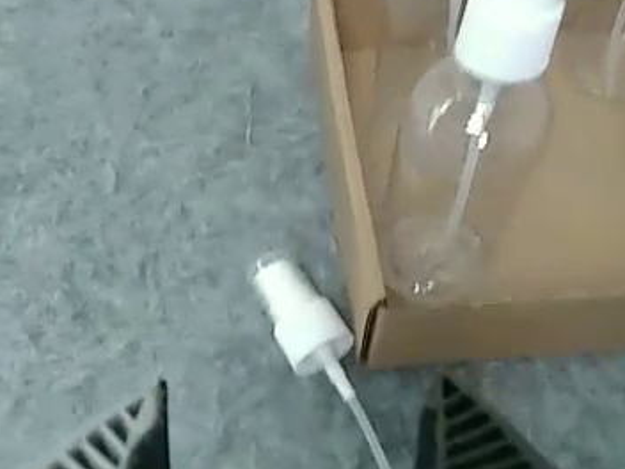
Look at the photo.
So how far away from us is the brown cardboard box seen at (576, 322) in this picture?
9.9 in

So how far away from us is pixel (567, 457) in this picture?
9.8 in

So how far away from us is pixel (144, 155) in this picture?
12.1 in

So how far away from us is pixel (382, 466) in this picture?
9.7 in

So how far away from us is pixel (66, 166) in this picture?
12.0 in

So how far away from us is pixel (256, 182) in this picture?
11.8 in

